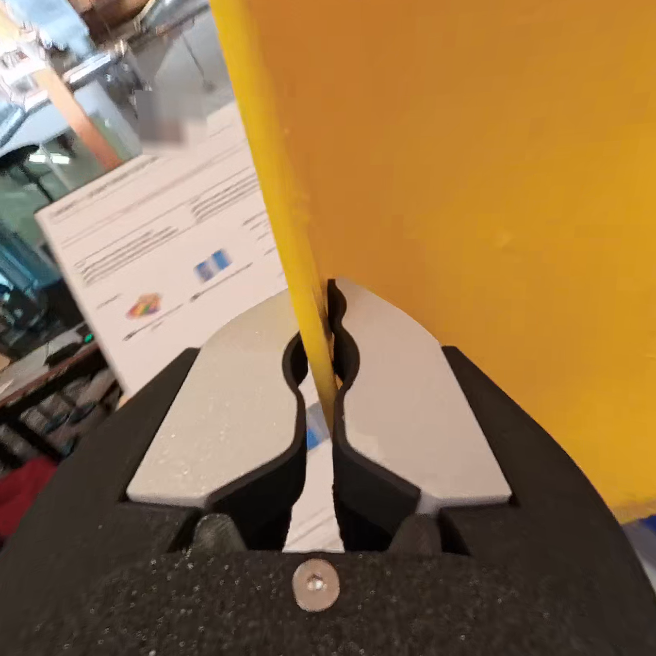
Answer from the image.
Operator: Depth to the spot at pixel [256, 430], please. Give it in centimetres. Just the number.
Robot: 7.5
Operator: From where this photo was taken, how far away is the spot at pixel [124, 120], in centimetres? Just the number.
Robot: 468.7
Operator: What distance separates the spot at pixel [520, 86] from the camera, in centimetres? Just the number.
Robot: 17.5
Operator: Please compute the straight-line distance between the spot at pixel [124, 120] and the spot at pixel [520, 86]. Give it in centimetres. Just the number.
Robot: 577.6
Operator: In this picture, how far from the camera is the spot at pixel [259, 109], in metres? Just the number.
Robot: 0.079
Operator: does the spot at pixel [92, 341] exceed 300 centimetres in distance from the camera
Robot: no
